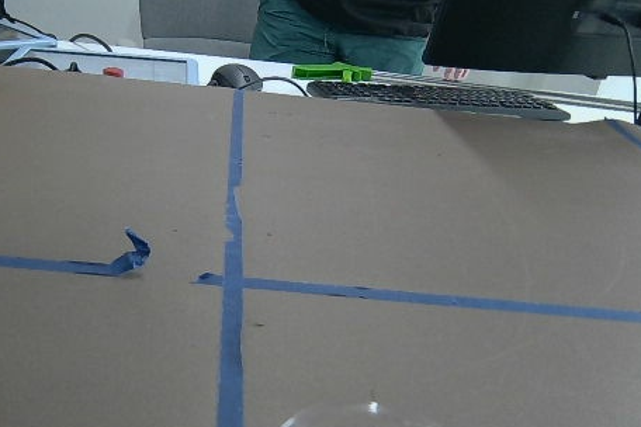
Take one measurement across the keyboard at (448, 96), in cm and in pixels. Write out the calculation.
Physical size ~ 44.3 cm
Edge pixels: (310, 83), (557, 107)
Size in pixels = sqrt((557 - 310)**2 + (107 - 83)**2) = 248 px
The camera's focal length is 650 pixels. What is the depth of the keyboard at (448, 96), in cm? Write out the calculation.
Distance = focal length * physical size / size in pixels = 650 * 44.3 / 248 = 116.1 cm
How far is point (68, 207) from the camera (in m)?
0.39
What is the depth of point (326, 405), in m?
0.25
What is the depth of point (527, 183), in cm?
51.5
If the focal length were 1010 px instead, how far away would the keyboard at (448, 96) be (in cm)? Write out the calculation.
Distance = focal length * physical size / size in pixels = 1010 * 44.3 / 248 = 180.4 cm
